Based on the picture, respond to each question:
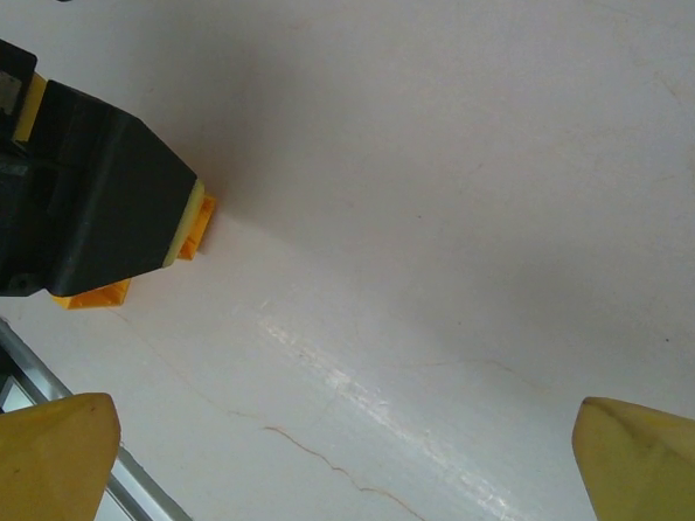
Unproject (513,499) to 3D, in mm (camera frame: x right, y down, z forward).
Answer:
(59, 85, 164)

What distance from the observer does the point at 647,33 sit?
0.152m

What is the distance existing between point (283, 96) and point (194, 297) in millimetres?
103

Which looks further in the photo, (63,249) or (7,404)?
(7,404)

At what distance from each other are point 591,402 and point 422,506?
110mm

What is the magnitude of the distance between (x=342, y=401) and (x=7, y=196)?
135 mm

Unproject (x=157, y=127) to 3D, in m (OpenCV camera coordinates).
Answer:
(-0.097, -0.068, 0.231)

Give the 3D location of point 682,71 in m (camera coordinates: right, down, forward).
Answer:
(0.109, -0.061, 0.148)

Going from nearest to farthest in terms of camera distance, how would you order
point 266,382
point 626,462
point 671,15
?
point 626,462 < point 671,15 < point 266,382

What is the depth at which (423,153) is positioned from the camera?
179mm

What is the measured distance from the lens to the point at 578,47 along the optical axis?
0.160 metres

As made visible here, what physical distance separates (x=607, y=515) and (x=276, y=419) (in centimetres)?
14.2

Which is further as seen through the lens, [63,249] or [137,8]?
[137,8]

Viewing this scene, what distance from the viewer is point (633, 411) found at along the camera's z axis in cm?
8.4

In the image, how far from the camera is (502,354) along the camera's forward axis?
0.547 ft

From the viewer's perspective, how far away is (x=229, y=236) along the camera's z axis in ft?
0.696

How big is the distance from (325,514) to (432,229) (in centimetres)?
12.6

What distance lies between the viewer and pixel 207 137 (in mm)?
219

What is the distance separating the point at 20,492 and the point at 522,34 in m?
0.191

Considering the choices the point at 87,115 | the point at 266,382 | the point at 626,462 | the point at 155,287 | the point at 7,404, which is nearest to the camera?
the point at 626,462

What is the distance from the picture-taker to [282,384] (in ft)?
0.656

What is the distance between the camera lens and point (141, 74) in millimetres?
236

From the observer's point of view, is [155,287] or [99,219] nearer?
[99,219]
